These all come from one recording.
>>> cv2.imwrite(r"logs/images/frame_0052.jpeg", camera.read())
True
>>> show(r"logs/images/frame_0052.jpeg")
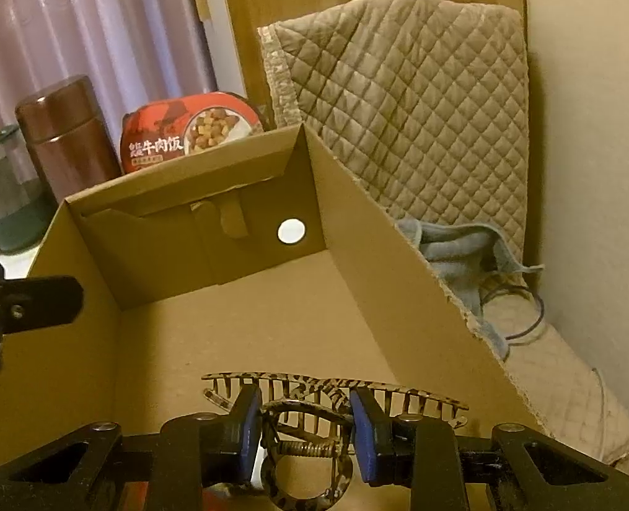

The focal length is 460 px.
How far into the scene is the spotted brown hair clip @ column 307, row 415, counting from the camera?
It's about 12.8 cm away.
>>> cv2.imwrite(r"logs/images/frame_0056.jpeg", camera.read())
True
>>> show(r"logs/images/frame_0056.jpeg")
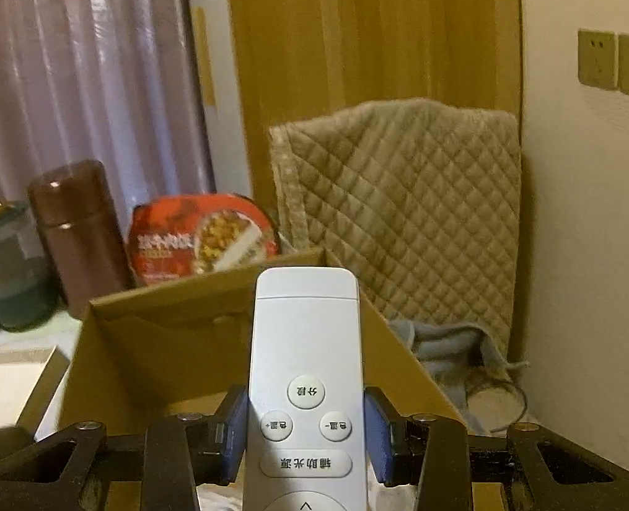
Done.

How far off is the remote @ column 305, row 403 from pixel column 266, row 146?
Estimated: 55.9 cm.
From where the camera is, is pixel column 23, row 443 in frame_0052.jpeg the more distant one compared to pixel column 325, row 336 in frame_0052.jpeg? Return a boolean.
False
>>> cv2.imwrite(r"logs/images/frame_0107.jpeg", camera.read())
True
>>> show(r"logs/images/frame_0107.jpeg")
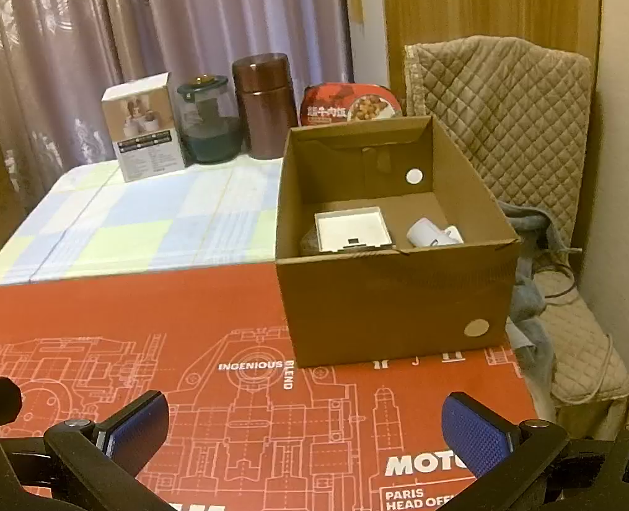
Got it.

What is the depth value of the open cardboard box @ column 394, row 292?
The open cardboard box @ column 394, row 292 sits about 39.3 cm away.
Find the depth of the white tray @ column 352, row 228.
Roughly 57.9 cm from the viewpoint.
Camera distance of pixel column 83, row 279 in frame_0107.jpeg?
Somewhere near 62.3 cm.
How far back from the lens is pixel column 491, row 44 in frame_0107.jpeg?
80.7 cm from the camera.
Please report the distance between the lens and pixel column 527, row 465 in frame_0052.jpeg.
The depth is 7.0 cm.
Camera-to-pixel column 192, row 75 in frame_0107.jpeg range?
Looks like 162.2 cm.
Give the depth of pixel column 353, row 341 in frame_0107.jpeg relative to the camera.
Estimated at 42.6 cm.
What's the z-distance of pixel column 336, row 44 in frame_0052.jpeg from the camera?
Pixel column 336, row 44 in frame_0052.jpeg sits about 57.8 cm away.
